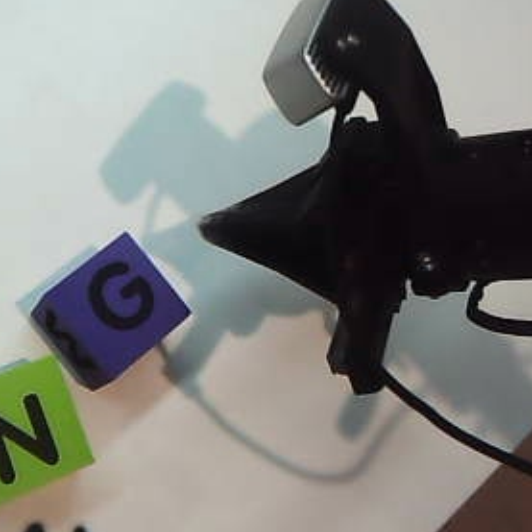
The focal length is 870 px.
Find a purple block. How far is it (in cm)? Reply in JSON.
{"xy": [112, 310], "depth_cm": 39.8}
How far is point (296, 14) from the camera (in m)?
0.32
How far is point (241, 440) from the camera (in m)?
0.45
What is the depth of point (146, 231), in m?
0.47
